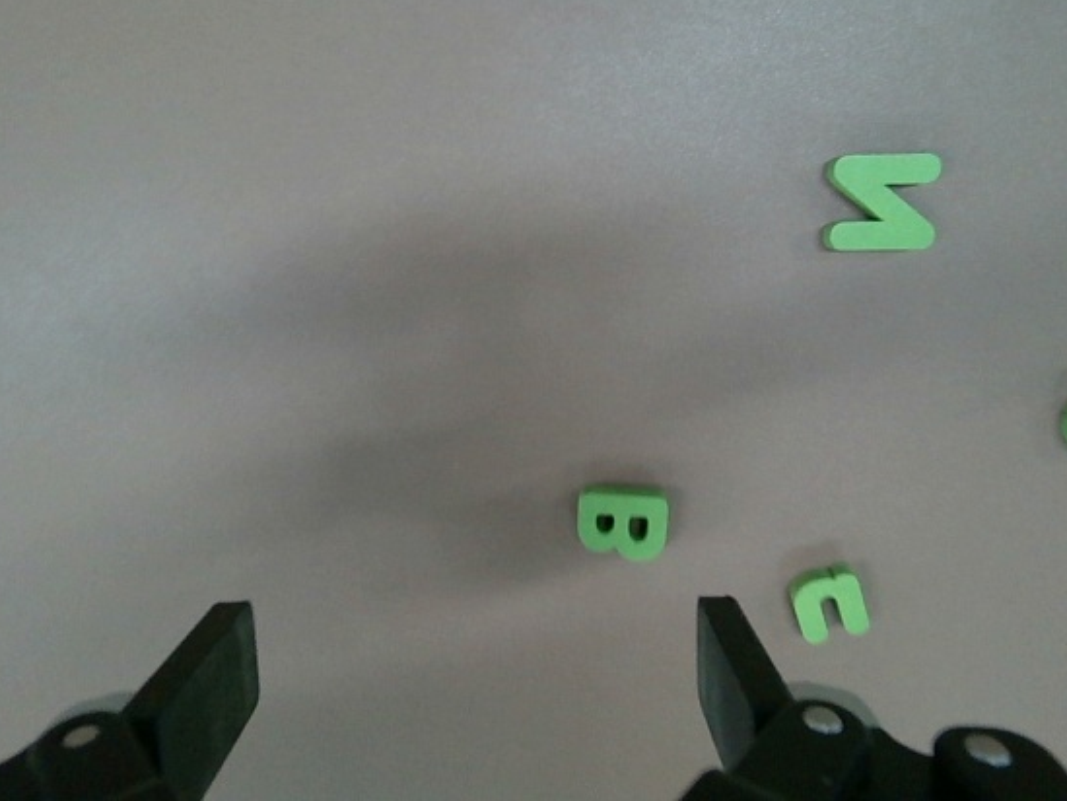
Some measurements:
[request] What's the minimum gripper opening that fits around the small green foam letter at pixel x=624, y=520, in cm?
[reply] Just about 3.2 cm.
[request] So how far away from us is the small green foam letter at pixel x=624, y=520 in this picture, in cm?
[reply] Close to 26.1 cm.
